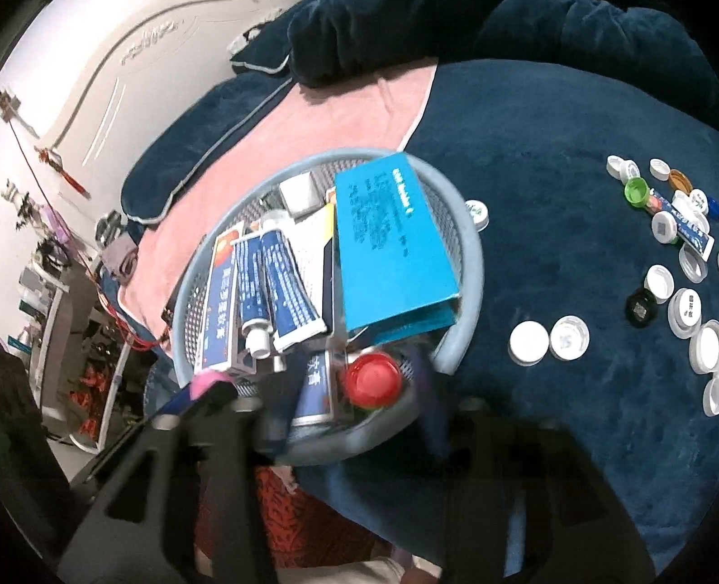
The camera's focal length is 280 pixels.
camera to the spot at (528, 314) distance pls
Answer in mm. Roughly 180 mm from the viewpoint.
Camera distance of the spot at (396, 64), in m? The camera is 0.455 m from the spot at (396, 64).
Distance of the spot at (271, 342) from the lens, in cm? 15.0 cm.
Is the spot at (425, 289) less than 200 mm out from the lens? Yep
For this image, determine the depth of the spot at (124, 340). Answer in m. 0.581 m from the camera.
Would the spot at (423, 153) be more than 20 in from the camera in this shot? Nope
